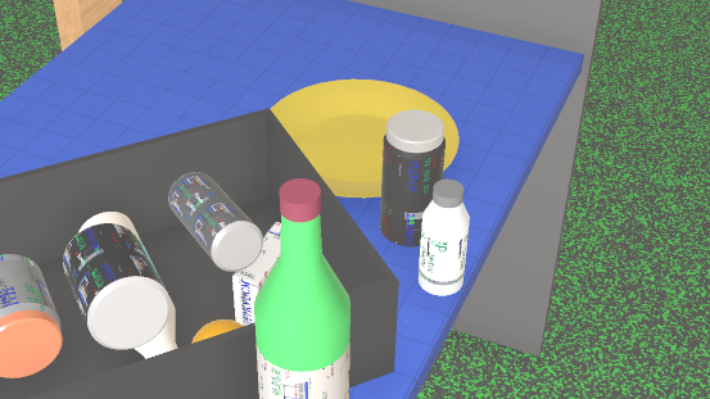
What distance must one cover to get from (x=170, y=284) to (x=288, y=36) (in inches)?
20.22

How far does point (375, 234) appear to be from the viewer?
121.9cm

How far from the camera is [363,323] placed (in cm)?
100.1

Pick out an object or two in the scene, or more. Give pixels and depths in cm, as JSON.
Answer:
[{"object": "bottle", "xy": [303, 350], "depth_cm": 84.9}, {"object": "can", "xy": [216, 222], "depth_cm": 104.6}, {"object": "jar", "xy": [410, 173], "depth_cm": 113.2}]

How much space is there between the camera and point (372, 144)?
4.399 ft

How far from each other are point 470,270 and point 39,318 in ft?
1.463

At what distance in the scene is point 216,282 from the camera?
3.776ft

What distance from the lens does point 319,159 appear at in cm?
131.5

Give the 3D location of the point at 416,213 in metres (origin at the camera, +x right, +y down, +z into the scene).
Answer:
(0.065, 0.015, 1.165)

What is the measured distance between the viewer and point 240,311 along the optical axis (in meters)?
1.083

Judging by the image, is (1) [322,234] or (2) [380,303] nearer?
(2) [380,303]

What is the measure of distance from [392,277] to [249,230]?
14.9 cm

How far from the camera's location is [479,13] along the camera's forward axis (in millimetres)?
1544

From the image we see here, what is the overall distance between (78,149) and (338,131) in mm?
316

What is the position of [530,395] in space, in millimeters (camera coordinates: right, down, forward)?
(291, 325, 1831)

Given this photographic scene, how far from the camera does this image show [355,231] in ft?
3.410

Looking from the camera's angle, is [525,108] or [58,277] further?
[525,108]

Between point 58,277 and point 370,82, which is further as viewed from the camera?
point 370,82
